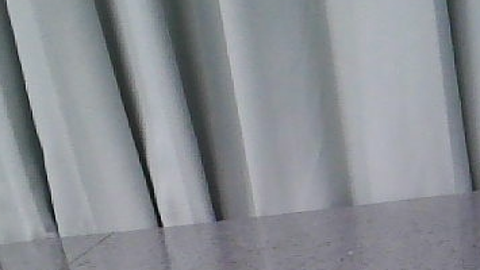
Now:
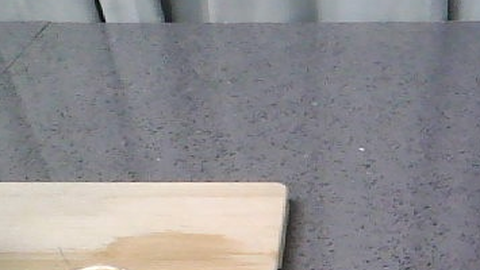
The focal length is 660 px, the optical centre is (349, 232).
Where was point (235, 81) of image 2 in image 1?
[277, 247]
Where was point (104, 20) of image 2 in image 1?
[162, 226]
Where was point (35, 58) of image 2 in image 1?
[98, 253]
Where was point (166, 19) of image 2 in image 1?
[217, 219]
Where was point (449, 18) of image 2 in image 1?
[474, 190]
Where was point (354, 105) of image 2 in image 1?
[389, 250]
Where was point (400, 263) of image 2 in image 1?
out of view
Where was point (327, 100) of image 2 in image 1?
[363, 249]
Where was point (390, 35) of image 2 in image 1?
[419, 205]
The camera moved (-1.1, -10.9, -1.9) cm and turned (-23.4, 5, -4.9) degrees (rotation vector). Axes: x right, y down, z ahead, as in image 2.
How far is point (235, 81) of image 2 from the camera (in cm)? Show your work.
In image 1: (277, 247)
Lens distortion: small
With the camera's turn undone = (277, 247) rotated by (23.4, -5, 4.9) degrees = (220, -47)
Disparity in y = -47 - 81 = -128 px
Pixels from centre = -47 - 232 = -279 px
Depth = (focal length * move down - pixels from centre * move ahead) / disparity = (660 * (-10.9) - (-279) * (-1.9)) / (-128) = (-7194 - 530.1) / (-128) = -7724.1 / (-128) = 60.3 cm
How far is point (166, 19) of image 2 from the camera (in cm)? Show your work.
In image 1: (217, 219)
Lens distortion: small
With the camera's turn undone = (217, 219) rotated by (23.4, -5, 4.9) degrees = (152, -89)
Disparity in y = -89 - 19 = -108 px
Pixels from centre = -89 - 232 = -321 px
Depth = (focal length * move down - pixels from centre * move ahead) / disparity = (660 * (-10.9) - (-321) * (-1.9)) / (-108) = (-7194 - 609.9) / (-108) = -7803.9 / (-108) = 72.3 cm
